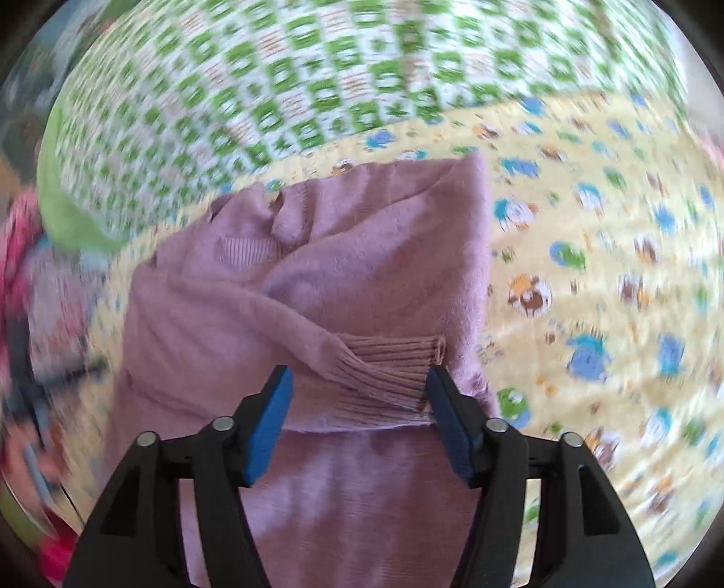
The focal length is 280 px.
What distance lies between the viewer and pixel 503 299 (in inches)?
6.82

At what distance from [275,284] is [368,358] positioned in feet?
0.368

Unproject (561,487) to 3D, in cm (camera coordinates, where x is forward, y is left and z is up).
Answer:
(4.7, -5.5, -5.1)

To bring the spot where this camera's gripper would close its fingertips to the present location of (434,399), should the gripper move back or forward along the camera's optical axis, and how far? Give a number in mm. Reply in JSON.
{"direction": "back", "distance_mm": 26}

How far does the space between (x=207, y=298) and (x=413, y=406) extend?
20.9 centimetres

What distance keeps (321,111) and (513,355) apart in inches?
13.41

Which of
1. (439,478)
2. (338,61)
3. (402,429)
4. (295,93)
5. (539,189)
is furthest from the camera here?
(295,93)

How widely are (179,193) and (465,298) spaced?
1.558 feet

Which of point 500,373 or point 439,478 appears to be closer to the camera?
point 439,478

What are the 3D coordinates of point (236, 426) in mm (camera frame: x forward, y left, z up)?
(73, 37, -39)

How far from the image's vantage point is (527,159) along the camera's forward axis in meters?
0.203

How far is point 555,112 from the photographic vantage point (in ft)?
0.711

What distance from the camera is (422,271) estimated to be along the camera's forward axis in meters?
0.179

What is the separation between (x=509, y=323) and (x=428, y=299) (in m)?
0.060

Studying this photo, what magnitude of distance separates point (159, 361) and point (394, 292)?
0.258 metres

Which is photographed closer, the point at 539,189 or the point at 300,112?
the point at 539,189

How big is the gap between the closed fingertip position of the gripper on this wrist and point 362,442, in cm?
5.7

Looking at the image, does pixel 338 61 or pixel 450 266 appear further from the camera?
pixel 338 61

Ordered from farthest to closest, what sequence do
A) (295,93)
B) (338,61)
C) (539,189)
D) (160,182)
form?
(160,182), (295,93), (338,61), (539,189)

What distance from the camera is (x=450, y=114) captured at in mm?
266

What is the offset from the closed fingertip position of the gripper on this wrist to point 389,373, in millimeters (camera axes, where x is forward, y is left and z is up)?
(13, -15, -3)

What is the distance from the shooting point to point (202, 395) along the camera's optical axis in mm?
211

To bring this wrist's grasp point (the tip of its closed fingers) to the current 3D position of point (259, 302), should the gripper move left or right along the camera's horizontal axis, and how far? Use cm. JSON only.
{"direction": "left", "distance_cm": 7.9}

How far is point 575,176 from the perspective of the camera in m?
0.176

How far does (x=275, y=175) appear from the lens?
33.0cm

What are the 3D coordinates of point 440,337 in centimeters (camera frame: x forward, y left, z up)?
(14.7, -4.5, -2.1)

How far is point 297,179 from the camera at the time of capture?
315mm
